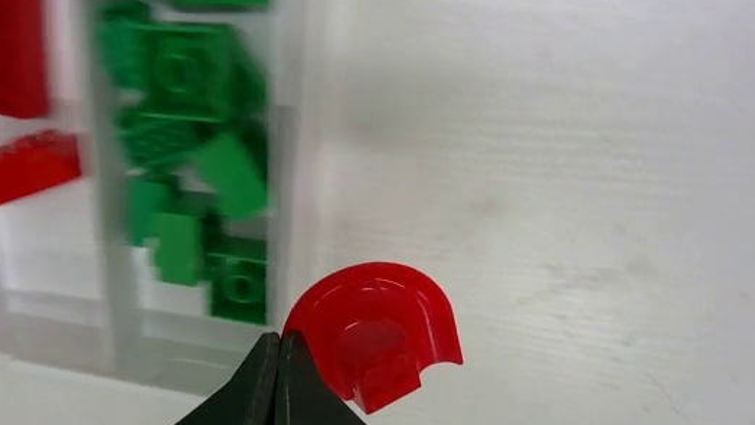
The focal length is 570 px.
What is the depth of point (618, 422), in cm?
26.1
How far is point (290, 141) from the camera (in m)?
0.199
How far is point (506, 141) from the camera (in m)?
0.225
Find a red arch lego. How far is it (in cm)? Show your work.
Position in the image: (373, 332)
Endpoints: (340, 271), (410, 392)
Size in pixels = √((410 − 340)² + (392 − 271)²) = 140 px
Physical size ≈ 3.8 cm
Distance from the camera = focal length × physical size ÷ size in pixels = 570 × 3.8 ÷ 140 = 15.5 cm
